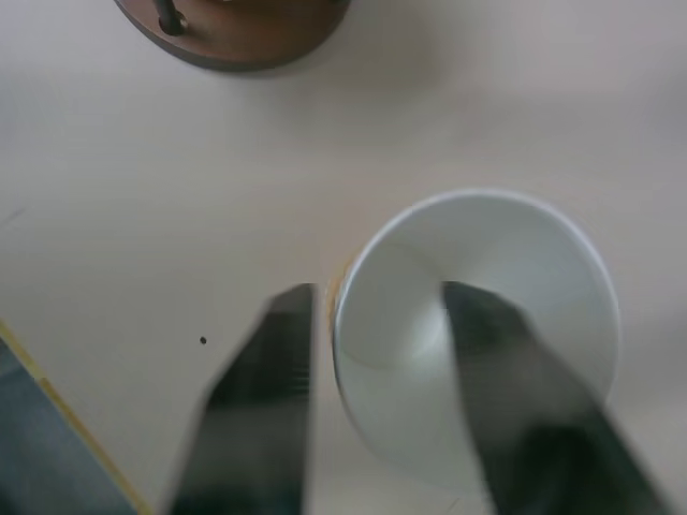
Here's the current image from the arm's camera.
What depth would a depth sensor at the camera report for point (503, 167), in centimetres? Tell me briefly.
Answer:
Point (503, 167) sits about 19.6 centimeters away.
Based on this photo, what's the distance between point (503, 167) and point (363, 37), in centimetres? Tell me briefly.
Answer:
roughly 8.6 centimeters
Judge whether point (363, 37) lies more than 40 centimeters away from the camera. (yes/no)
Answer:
No.
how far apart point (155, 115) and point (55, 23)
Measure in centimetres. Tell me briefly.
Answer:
Straight line: 5.0 centimeters.
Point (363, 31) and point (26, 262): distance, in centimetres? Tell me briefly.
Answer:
It's about 16.9 centimeters.
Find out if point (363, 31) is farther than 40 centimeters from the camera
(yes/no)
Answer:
No.
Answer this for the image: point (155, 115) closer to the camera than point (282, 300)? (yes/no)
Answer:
No.
